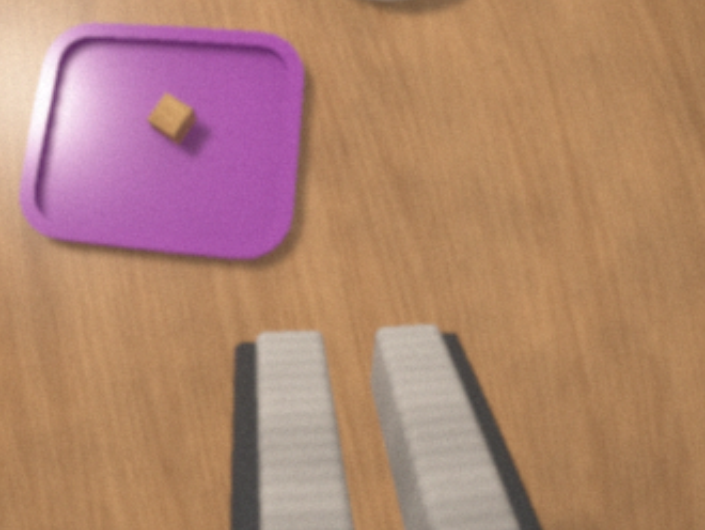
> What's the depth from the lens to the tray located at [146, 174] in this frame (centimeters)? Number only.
29
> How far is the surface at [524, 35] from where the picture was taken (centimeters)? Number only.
33
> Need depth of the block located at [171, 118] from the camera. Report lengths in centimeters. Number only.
28
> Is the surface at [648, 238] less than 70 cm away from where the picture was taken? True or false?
true
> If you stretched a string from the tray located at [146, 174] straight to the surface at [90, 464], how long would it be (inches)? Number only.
6
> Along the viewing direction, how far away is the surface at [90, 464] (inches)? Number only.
11
